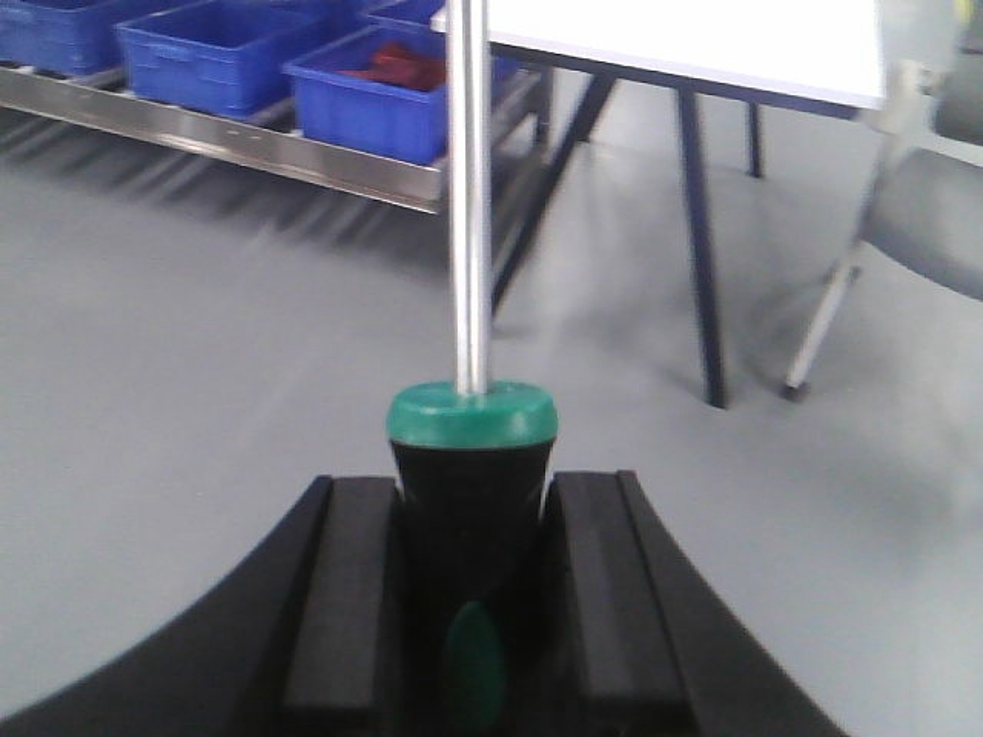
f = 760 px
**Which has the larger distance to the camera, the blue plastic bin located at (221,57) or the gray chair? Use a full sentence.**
When the blue plastic bin located at (221,57) and the gray chair are compared by camera distance, the farther is the blue plastic bin.

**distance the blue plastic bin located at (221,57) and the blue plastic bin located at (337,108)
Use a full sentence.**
The direct distance between the blue plastic bin located at (221,57) and the blue plastic bin located at (337,108) works out to 29.5cm.

